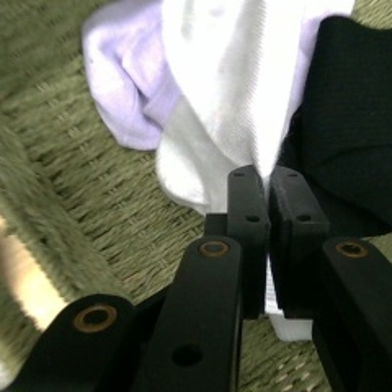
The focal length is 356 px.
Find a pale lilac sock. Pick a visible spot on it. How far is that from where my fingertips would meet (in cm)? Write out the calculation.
Where the fingertips would meet: at (270, 202), depth: about 11.2 cm
Pale lilac sock: at (124, 77), depth: about 18.4 cm
Ahead = object depth - fingertip depth = 18.4 - 11.2 = 7.2 cm
Right of the fingertips: about -6.9 cm
Down from the fingertips: about -6.4 cm
Total distance = sqrt(ahead^2 + right^2 + down^2) = sqrt(7.2^2 + (-6.9)^2 + (-6.4)^2) = 11.8 cm
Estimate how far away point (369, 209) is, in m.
0.200
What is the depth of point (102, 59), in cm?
18.1
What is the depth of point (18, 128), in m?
0.195
